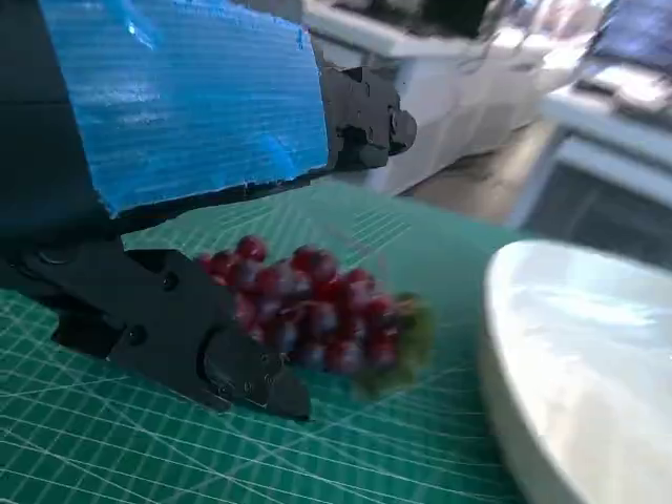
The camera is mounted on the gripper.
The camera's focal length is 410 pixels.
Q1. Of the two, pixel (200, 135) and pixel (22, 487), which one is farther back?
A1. pixel (22, 487)

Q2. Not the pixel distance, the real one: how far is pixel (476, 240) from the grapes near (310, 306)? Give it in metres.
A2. 0.255 metres

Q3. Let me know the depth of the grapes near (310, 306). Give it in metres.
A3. 0.204 metres

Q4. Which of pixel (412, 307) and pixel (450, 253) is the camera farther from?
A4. pixel (450, 253)

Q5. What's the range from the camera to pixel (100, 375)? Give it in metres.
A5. 0.195 metres

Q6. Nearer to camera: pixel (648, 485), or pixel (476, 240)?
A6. pixel (648, 485)

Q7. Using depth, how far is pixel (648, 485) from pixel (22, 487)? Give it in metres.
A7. 0.290 metres

